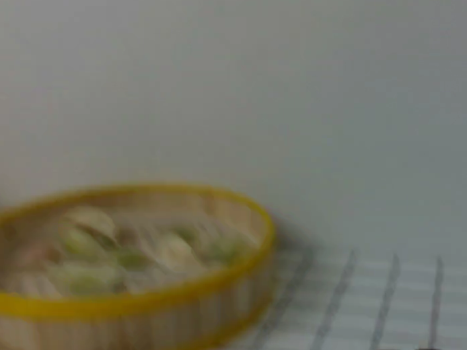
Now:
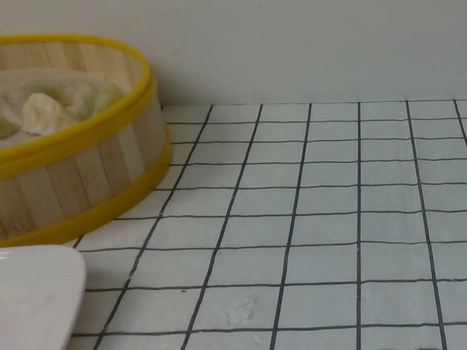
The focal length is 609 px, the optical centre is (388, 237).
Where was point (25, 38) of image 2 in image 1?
[170, 185]
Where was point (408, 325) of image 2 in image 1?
out of view
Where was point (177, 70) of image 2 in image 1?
[286, 218]
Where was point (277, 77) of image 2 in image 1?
[369, 231]
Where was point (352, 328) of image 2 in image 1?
out of view
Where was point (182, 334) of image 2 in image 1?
out of view
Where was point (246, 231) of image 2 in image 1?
out of view
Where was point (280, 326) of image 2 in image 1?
out of view
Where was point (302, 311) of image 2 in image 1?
out of view
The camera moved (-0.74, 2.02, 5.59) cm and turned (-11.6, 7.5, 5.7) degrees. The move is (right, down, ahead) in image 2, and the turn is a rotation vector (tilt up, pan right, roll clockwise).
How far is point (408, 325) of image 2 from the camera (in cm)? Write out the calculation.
Same point in image 1: out of view, so can't triangulate
Depth by eye ≈ 34.2 cm
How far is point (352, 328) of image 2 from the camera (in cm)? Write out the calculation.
Same point in image 1: out of view, so can't triangulate
Depth by eye ≈ 34.0 cm
